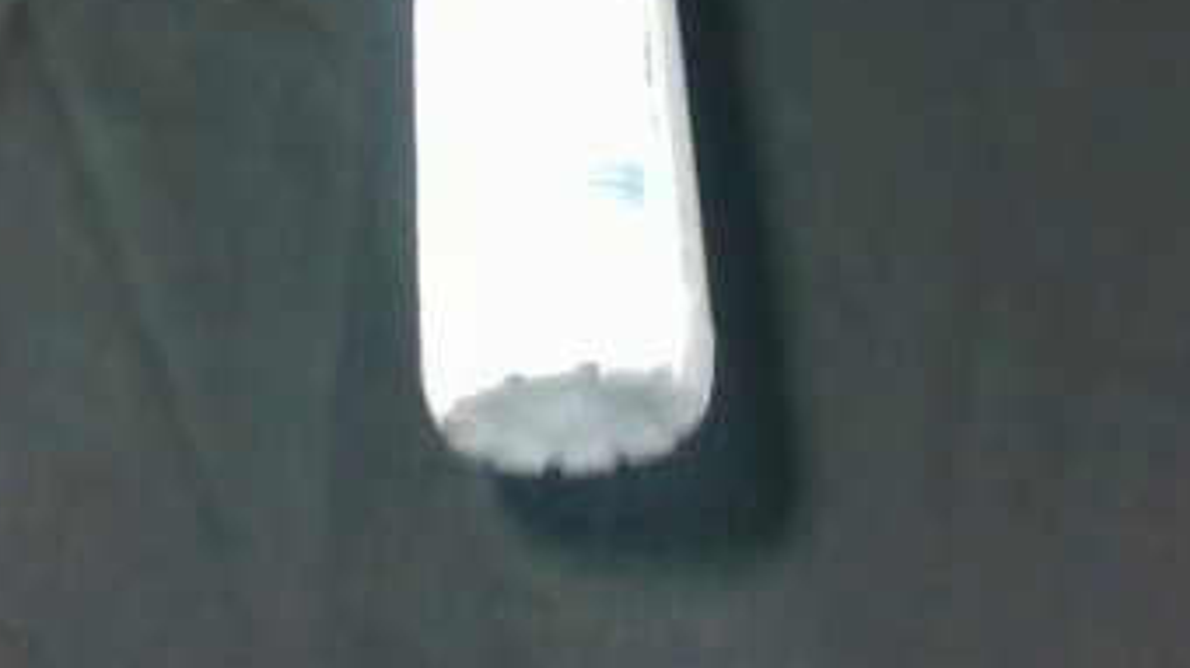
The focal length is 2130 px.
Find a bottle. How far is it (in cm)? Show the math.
Position in the image: (558, 208)
Edges: (416, 16), (678, 7)
Size in the image = sqrt((678 - 416)^2 + (16 - 7)^2) = 262 px
Real size ≈ 4.8 cm
Depth = focal length * real size / size in the image = 2130 * 4.8 / 262 = 39.0 cm
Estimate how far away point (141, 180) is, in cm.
42.6
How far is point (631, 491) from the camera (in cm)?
38.8
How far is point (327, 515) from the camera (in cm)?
38.9
